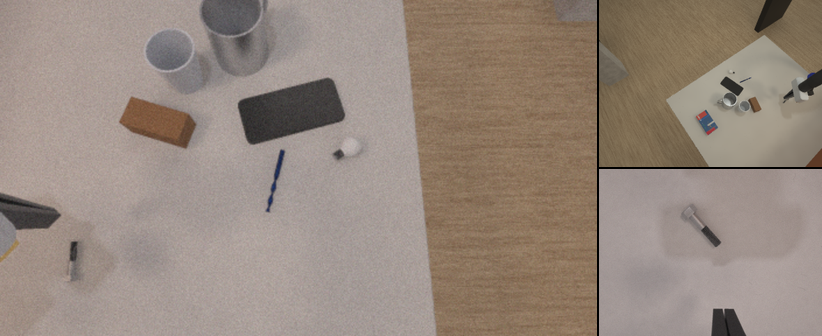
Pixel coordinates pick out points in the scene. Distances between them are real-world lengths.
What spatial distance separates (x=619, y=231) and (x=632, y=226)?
1.7 cm

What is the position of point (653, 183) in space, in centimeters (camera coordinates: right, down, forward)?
(-6.2, -7.6, 17.3)

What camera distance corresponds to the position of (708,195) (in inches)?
7.06

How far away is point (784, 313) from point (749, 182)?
18.3 cm

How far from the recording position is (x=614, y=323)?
0.22m

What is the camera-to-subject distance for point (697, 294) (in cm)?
21.4

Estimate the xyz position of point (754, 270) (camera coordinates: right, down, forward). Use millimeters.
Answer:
(56, 23, 208)

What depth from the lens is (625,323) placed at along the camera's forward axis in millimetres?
222

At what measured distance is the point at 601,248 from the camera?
0.625ft

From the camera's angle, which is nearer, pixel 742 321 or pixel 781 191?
pixel 781 191

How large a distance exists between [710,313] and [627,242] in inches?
5.65

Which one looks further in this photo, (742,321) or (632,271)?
(742,321)

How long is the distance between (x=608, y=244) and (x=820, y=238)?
25.9 centimetres

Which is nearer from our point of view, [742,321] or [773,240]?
[773,240]

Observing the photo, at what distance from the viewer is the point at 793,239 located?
0.20 meters

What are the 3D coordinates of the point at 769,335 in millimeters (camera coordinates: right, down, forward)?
(88, 123, 239)

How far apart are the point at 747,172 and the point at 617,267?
0.630 feet

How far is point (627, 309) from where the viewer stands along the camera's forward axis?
216 mm

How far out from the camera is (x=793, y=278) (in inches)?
8.42

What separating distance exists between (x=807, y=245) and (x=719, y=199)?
0.407 ft

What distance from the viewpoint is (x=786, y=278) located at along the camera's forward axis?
213 mm
